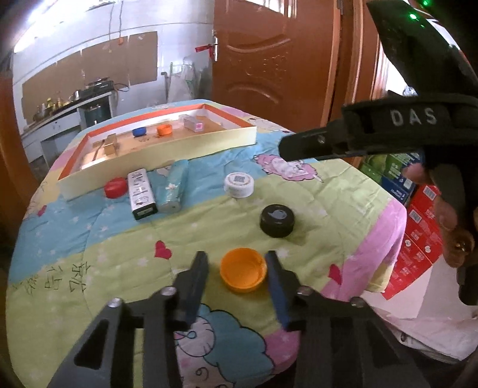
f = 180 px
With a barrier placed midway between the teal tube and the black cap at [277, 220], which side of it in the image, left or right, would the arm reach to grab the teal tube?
Left
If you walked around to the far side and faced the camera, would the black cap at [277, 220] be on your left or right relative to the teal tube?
Left
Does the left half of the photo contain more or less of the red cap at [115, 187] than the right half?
More
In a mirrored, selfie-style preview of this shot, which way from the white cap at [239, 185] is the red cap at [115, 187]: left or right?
Right
